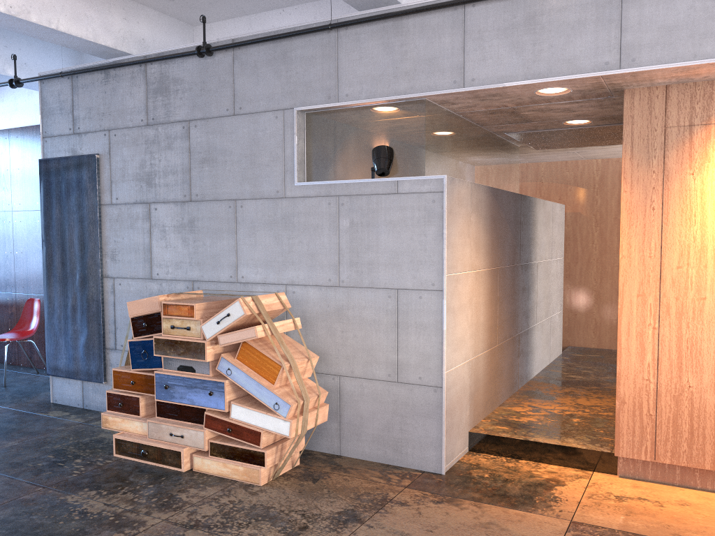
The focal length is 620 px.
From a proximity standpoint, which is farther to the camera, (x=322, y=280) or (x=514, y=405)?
(x=514, y=405)

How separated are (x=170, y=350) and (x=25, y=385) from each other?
3.78 meters

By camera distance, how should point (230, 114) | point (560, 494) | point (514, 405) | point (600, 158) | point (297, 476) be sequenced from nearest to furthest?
point (560, 494), point (297, 476), point (230, 114), point (514, 405), point (600, 158)

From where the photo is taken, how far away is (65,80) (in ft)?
19.8

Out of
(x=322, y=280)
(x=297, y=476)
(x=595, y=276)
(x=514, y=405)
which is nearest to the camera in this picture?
(x=297, y=476)

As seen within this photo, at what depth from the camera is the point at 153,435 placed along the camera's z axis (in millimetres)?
4703

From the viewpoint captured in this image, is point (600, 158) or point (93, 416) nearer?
point (93, 416)

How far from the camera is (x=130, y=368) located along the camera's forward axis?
501 cm

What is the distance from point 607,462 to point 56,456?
4206mm

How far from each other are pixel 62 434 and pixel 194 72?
11.0 feet

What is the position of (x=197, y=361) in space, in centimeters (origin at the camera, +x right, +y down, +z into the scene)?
(-137, 59, 455)

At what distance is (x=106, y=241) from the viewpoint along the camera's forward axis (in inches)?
233

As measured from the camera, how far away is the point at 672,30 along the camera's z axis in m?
3.62

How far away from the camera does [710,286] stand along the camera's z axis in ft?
13.3

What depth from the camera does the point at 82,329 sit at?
20.0 feet

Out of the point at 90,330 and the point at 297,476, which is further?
the point at 90,330

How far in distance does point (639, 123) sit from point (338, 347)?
2.69 metres

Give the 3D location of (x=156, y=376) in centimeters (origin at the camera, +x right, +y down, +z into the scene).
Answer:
(-173, 72, 469)

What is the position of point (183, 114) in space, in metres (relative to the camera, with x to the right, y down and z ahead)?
(-1.75, -1.45, 5.38)

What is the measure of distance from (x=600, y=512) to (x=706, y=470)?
3.00ft

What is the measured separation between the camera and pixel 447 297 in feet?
14.5

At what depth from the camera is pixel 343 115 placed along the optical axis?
15.7ft

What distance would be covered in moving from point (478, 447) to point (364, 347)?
123cm
